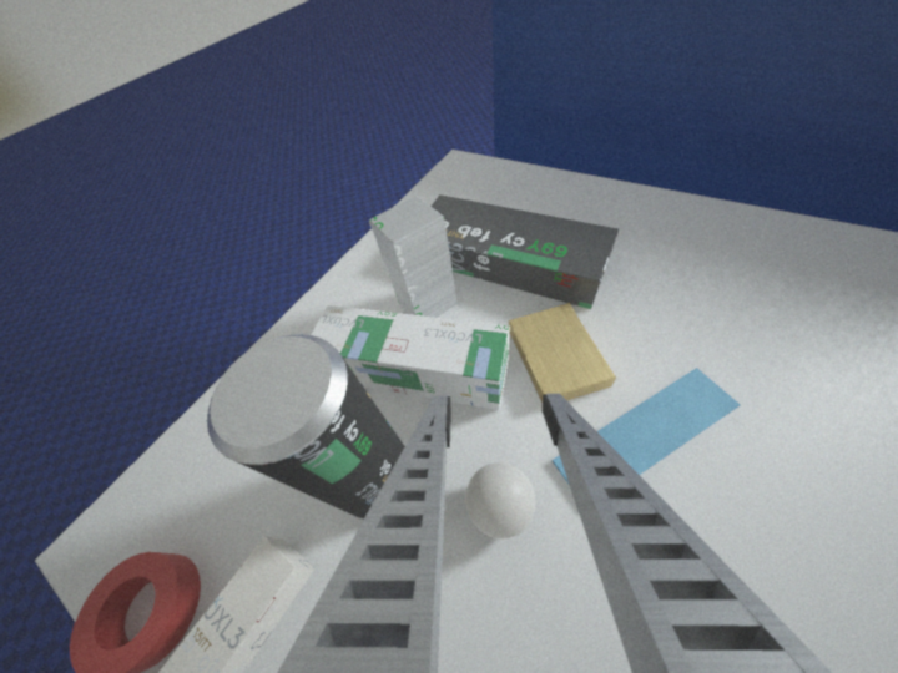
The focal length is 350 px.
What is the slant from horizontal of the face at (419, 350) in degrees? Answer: About 0 degrees.
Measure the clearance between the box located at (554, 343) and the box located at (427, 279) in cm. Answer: About 5 centimetres.
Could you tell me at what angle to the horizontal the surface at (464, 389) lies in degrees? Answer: About 90 degrees.
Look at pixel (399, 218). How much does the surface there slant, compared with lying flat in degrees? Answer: About 0 degrees.
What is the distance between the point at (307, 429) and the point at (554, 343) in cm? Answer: About 19 centimetres.
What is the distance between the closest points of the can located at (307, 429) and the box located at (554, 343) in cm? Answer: About 10 centimetres.
